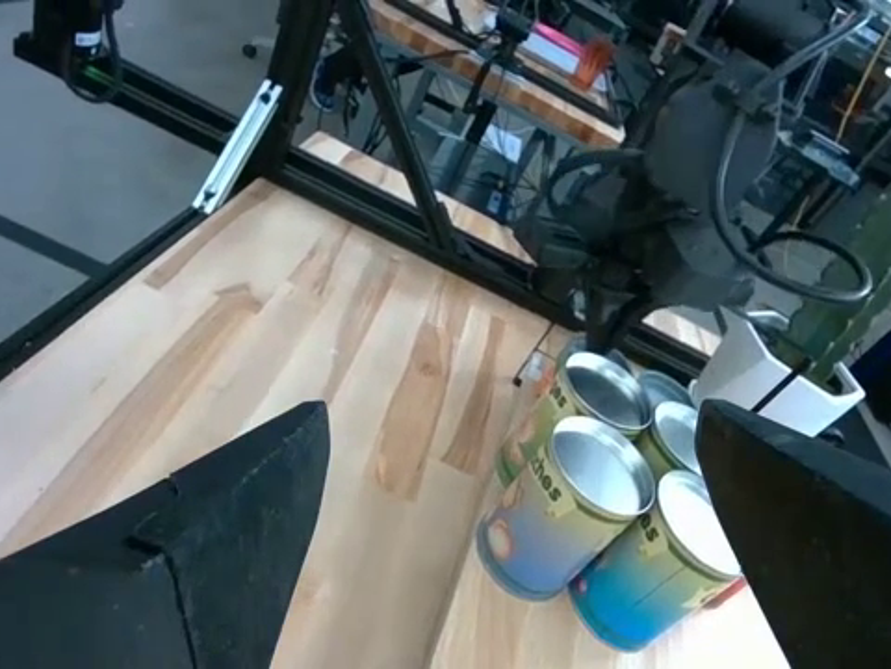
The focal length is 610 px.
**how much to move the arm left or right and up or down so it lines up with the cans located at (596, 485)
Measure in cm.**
Right 5.8 cm / down 13.8 cm.

